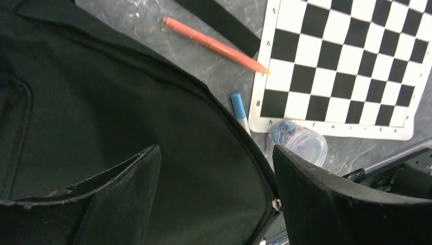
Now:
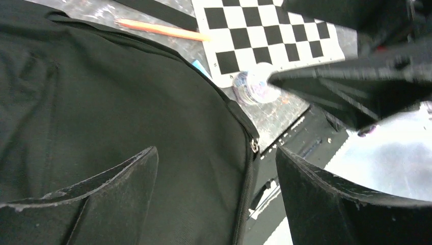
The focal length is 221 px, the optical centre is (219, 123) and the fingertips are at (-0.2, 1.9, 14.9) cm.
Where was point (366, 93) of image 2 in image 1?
out of view
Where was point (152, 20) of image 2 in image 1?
[204, 27]
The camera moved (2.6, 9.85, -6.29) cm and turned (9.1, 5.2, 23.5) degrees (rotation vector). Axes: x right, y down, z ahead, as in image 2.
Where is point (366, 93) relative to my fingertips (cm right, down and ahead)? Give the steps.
Match in image 1: out of view, so can't triangulate
Estimated depth ≈ 14.9 cm
Right of the camera = (x − centre x) × depth / focal length = (366 − 219) × 14.9 / 221 = 9.9 cm
Down from the camera = (y − centre y) × depth / focal length = (93 − 123) × 14.9 / 221 = -2.0 cm
From the fingertips = (right, down, depth) − fingertips = (9.9, -2.0, 14.9) − (-0.2, 1.9, 14.9) = (10.1, -3.9, 0.0) cm
Would closing now pinch that exact spot? no
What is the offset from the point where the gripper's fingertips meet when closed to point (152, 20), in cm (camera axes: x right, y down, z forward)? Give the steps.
Match in image 1: (204, 27)
Lens distortion: small
Without the rotation = (204, 27) rotated by (-9.1, -5.2, -23.5) degrees = (156, 81)
Parallax in y = 81 − 20 = 61 px
Pixels from centre = 81 − 123 = -42 px
Depth = (focal length × move down − pixels from centre × move ahead) / parallax = (221 × 9.85 − (-42) × (-6.29)) / 61 = (2176.85 − 264.18) / 61 = 1912.67 / 61 = 31.4 cm
Right of the camera ≈ -9.7 cm
Down from the camera ≈ -14.8 cm
From the fingertips = (right, down, depth) − fingertips = (-9.7, -14.8, 31.4) − (-0.2, 1.9, 14.9) = (-9.5, -16.7, 16.5) cm
Would closing now pinch that exact spot? no
